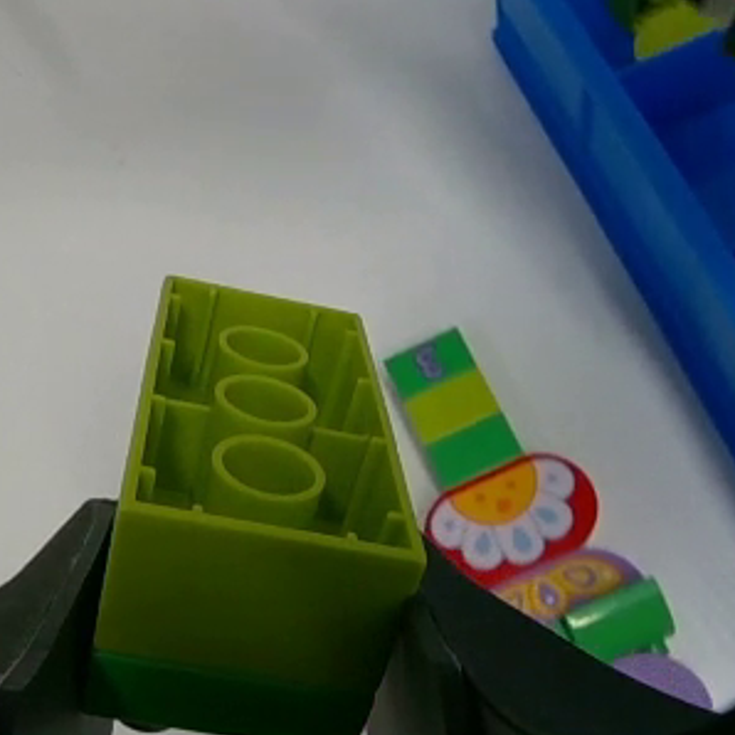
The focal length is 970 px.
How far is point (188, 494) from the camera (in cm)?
11.7
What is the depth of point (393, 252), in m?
0.426
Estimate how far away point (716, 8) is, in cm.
19.7
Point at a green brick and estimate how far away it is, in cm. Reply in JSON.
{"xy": [489, 445], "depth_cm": 35.8}
